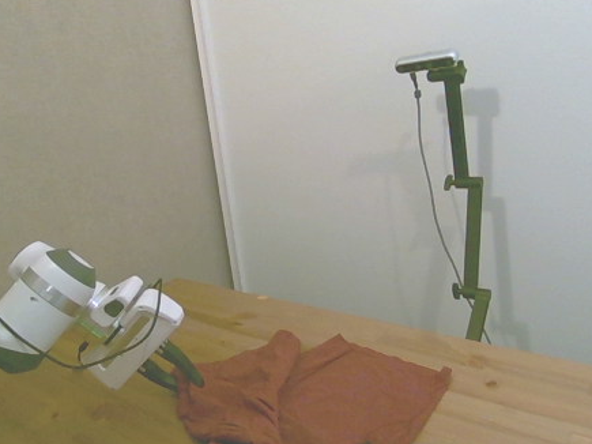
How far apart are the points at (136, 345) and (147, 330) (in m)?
0.04
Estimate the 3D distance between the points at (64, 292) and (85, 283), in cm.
2.9
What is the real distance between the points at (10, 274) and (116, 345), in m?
0.20
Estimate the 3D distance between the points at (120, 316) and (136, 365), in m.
0.10
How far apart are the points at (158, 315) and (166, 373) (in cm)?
13.2
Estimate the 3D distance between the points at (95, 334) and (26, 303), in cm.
14.0
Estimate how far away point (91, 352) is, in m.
0.87
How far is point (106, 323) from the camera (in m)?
0.81
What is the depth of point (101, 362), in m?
0.88
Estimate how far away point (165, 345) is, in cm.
84.8
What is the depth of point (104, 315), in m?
0.81
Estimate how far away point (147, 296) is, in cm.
82.1
